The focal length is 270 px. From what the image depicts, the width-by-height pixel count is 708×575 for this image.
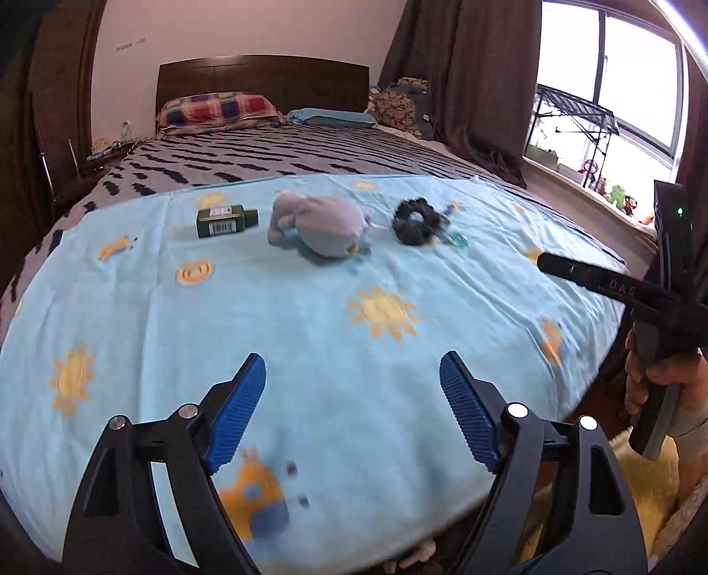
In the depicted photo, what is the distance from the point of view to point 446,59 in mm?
1129

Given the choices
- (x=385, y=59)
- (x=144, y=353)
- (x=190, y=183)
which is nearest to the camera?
(x=144, y=353)

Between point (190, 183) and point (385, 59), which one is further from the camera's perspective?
point (385, 59)

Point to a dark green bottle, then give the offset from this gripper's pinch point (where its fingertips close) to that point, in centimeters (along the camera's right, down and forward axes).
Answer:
[225,220], offset (-15.9, -11.5, 17.6)

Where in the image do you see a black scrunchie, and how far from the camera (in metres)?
[416,225], 0.335 metres

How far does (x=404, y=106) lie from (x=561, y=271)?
1774 mm

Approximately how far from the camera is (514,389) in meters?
0.181

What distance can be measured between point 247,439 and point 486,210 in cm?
57.5

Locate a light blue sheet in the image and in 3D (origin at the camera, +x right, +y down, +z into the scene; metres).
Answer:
(354,354), at (0.000, 0.050, 0.196)

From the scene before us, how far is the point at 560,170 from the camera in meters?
1.161

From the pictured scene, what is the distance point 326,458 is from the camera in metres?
0.133

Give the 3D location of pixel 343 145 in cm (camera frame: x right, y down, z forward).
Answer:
(-3.9, -50.5, 89.7)

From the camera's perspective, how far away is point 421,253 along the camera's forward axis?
0.325 meters

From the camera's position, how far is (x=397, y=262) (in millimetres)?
306

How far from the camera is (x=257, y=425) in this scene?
0.141 meters

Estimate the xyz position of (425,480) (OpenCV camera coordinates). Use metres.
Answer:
(0.043, 0.118, 0.130)

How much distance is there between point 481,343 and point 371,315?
10.0cm

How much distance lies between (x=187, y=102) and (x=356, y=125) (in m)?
1.016

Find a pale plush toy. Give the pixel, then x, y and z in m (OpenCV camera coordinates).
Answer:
[318, 225], at (-0.036, -0.060, 0.268)

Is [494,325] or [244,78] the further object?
[244,78]

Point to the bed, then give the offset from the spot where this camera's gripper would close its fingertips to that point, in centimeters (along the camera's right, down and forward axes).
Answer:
(309, 150), offset (-13.9, -45.5, 63.7)

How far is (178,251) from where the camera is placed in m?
0.268
